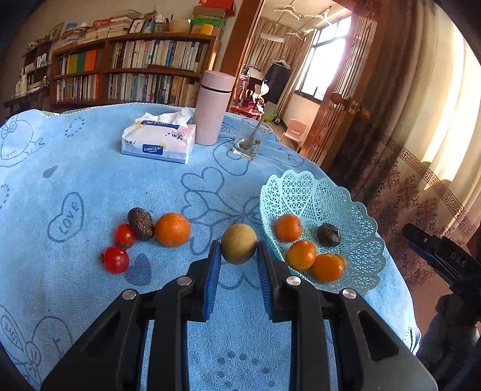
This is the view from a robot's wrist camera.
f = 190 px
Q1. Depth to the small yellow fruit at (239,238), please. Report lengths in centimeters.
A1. 11.5 centimeters

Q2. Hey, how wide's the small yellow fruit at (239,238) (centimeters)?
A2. 2.3 centimeters

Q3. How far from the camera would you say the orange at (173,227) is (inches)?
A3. 6.9 inches

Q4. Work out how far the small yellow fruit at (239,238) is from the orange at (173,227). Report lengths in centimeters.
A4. 9.1 centimeters

